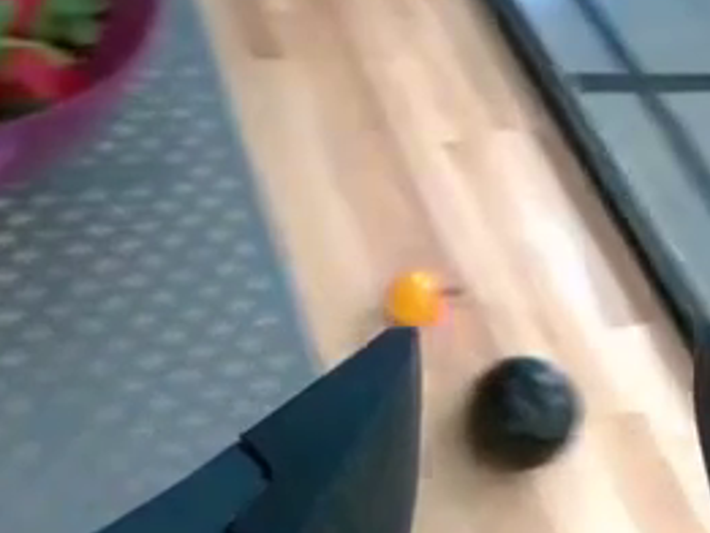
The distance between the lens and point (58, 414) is 0.286 m.
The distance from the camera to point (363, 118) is 0.601 m.
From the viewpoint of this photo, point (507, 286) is 0.539 m away.
